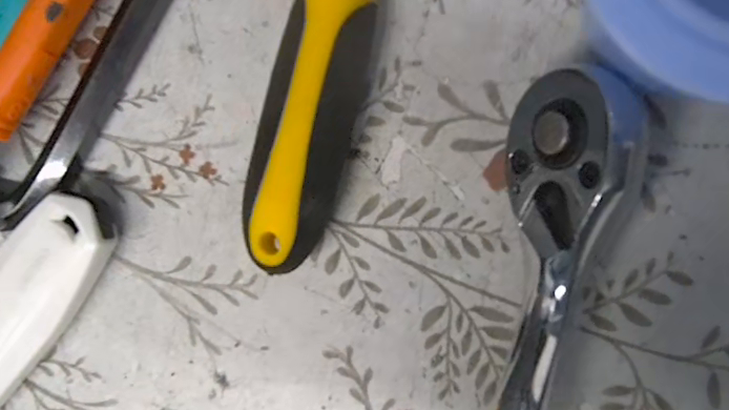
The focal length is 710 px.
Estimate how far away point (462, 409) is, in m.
0.165
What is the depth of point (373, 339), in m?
0.168
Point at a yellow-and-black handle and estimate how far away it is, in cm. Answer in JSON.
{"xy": [314, 99], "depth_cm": 15.0}
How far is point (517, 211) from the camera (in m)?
0.152
